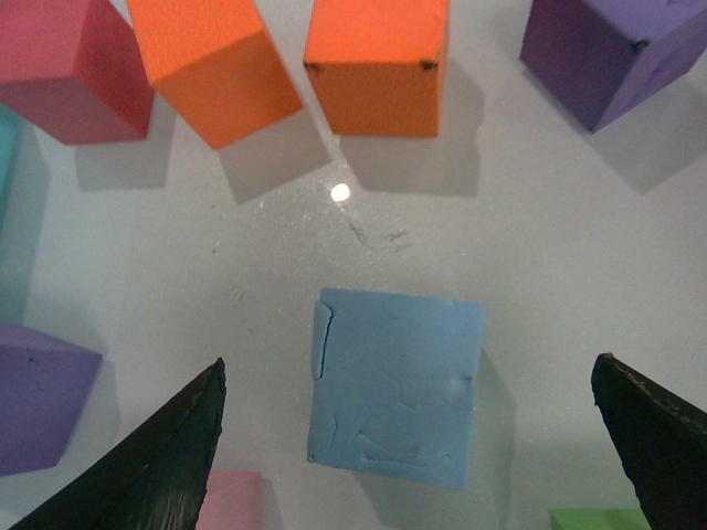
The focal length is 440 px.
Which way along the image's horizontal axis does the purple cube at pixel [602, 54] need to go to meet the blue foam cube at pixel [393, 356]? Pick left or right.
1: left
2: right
1
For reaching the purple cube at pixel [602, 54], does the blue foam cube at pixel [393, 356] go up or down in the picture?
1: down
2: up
2
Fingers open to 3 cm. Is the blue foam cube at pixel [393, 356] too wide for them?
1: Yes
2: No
1
